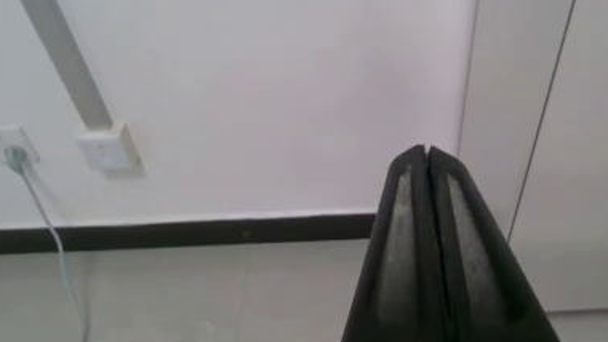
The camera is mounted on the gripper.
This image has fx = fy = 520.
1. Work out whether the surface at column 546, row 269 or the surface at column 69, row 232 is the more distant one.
surface at column 69, row 232
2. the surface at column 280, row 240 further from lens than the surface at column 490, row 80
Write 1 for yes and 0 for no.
1
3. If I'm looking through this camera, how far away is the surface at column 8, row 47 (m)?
0.684
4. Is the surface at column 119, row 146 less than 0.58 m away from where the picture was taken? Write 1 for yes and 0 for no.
0
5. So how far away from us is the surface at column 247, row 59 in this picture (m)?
0.678
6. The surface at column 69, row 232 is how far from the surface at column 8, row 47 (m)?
0.326
